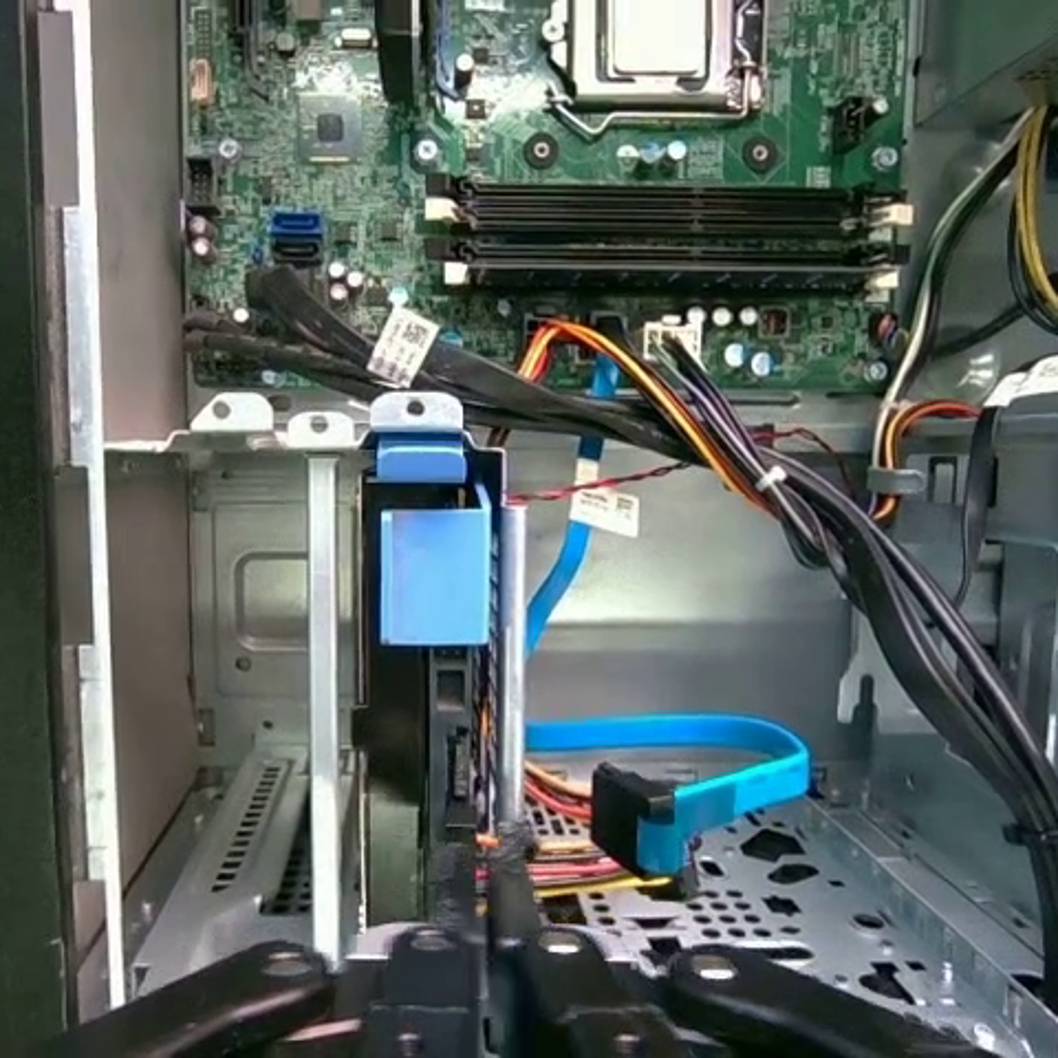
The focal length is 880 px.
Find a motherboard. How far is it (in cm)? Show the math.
Location: (655, 166)
Edge pixels: (186, 196), (902, 196)
Span in the image = 902 − 186 = 716 px
Real span ≈ 23.7 cm
Depth = focal length × real span ÷ span in the image = 880 × 23.7 ÷ 716 = 29.1 cm
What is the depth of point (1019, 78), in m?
0.264
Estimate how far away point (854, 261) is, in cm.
28.7
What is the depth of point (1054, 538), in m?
0.228
